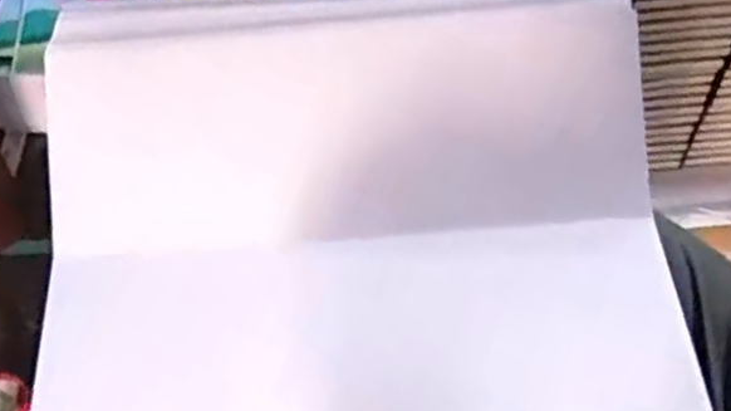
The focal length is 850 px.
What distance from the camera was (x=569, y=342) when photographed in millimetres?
430

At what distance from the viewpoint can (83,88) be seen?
445 millimetres

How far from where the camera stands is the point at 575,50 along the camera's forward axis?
44.8 cm

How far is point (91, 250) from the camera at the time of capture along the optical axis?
1.429 ft

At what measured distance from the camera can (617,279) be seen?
42.6 cm

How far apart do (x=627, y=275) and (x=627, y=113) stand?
85 millimetres

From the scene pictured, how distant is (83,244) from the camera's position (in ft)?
1.431

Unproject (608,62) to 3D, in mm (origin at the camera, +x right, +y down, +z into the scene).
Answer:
(126, -74, 448)

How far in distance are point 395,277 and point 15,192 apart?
0.205m

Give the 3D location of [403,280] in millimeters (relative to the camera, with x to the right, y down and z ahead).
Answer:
(20, 39, 446)

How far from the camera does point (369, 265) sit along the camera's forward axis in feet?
1.467

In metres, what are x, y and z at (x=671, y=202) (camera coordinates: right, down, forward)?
(0.437, -0.003, 1.232)

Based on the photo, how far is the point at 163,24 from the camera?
0.453m

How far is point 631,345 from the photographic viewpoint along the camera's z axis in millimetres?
418

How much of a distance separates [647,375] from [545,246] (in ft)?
0.257
